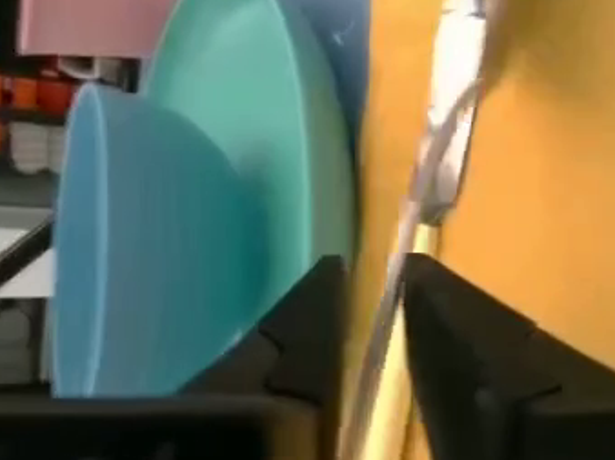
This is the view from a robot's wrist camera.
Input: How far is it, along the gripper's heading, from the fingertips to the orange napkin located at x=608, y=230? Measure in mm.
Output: 12 millimeters
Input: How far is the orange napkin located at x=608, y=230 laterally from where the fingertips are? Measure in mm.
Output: right: 49 millimeters
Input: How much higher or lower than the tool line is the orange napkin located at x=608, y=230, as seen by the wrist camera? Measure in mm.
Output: up: 4 millimeters
